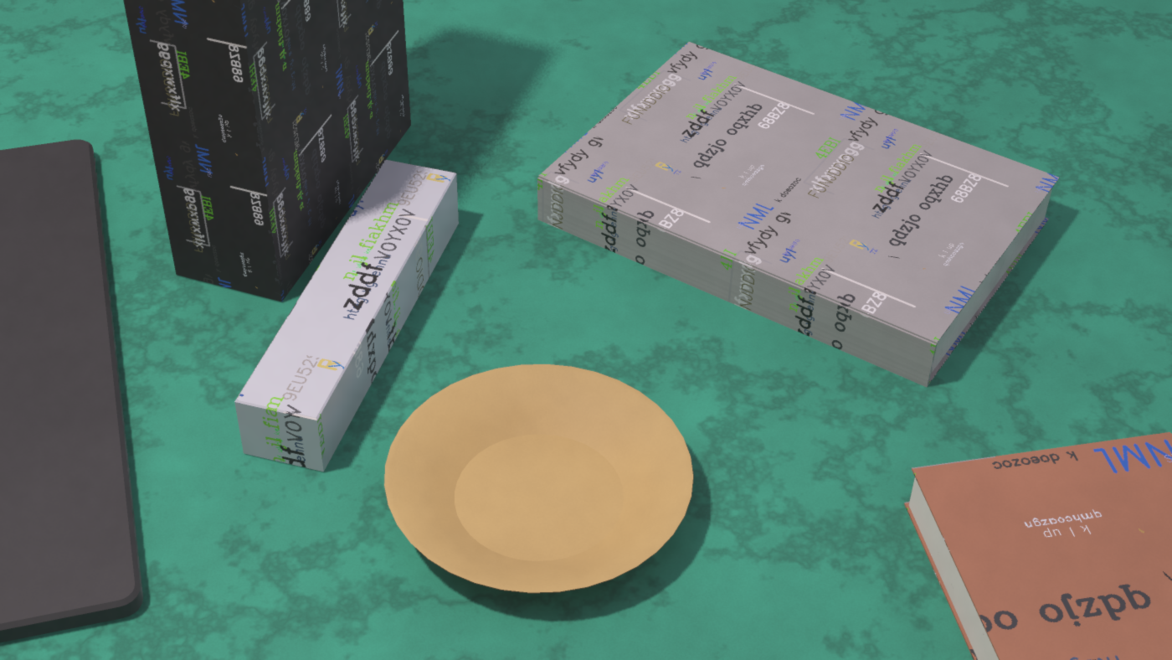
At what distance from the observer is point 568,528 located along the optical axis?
779 mm

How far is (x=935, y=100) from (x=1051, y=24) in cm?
12.4

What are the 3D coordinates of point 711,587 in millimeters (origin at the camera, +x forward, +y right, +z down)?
(760, 56, 115)

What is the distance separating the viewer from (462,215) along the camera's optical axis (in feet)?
3.120

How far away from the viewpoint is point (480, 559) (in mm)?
756

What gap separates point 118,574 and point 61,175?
0.297m

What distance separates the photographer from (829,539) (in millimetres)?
781

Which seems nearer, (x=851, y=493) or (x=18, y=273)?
(x=851, y=493)

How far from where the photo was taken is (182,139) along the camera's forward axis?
2.756ft

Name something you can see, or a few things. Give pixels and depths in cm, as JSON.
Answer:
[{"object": "box", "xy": [347, 317], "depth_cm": 83.3}]

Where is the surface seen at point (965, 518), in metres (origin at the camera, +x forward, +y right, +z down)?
(0.760, 0.170, 0.084)

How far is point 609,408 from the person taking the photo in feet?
2.693

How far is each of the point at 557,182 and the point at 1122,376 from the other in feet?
1.025

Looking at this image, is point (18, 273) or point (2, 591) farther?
point (18, 273)

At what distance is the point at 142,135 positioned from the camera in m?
1.001

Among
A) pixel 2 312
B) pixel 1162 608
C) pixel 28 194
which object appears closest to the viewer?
pixel 1162 608

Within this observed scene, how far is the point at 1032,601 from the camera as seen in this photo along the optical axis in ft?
2.380

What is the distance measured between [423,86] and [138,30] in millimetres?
264
